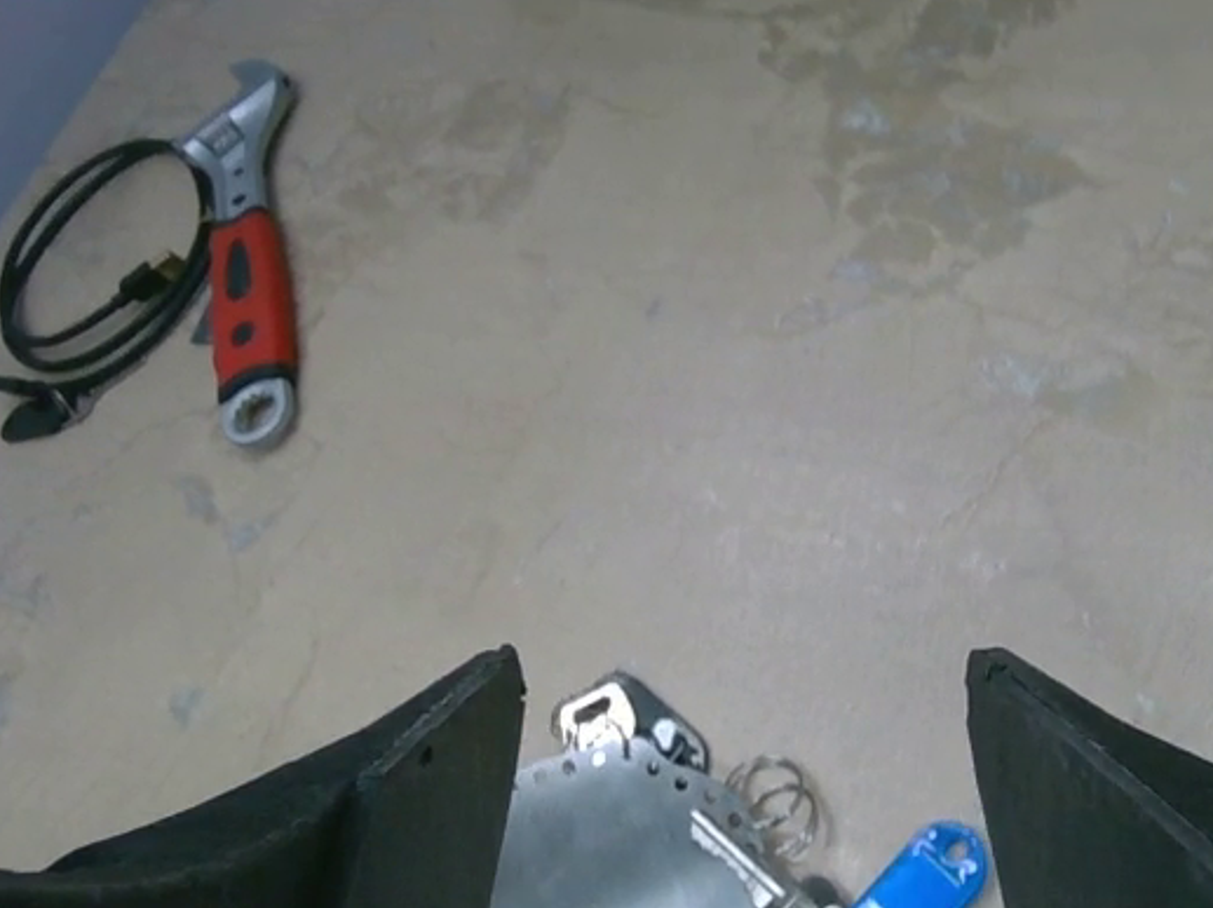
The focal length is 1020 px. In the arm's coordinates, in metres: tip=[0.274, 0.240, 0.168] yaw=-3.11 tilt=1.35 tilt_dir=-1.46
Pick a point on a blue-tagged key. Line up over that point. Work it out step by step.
Blue-tagged key: pixel (927, 883)
Spot straight below the gripper: (951, 842)
Gap right in the image ~ -0.007 m
Gap up in the image ~ -0.010 m
Image right, in the arm's axes = (cos(yaw), sin(yaw)) = (cos(-3.11), sin(-3.11)) = (-1.000, -0.032)
Image up, in the arm's axes = (-sin(yaw), cos(yaw)) = (0.032, -1.000)
Move = gap right * image right + gap up * image up = -0.007 * (-1.000, -0.032) + (-0.010) * (0.032, -1.000) = (0.007, 0.010) m
New position = tip + move = (0.274, 0.240) + (0.007, 0.010) = (0.281, 0.250) m
Distance to move = sqrt(0.007**2 + 0.010**2) = 0.012 m
Lined up to begin with (within 0.02 m)? 0.012 < 0.02, so yes
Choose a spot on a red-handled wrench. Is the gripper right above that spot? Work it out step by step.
Red-handled wrench: pixel (252, 301)
Spot straight below the gripper: (951, 842)
Gap right in the image ~ -0.283 m
Gap up in the image ~ 0.247 m
Image right, in the arm's axes = (cos(yaw), sin(yaw)) = (cos(-3.11), sin(-3.11)) = (-1.000, -0.032)
Image up, in the arm's axes = (-sin(yaw), cos(yaw)) = (0.032, -1.000)
Move = gap right * image right + gap up * image up = -0.283 * (-1.000, -0.032) + 0.247 * (0.032, -1.000) = (0.291, -0.238) m
New position = tip + move = (0.274, 0.240) + (0.291, -0.238) = (0.565, 0.002) m
Distance to move = sqrt(0.291**2 + (-0.238)**2) = 0.376 m
Lined up (within 0.02 m)? 0.376 >= 0.02, so no
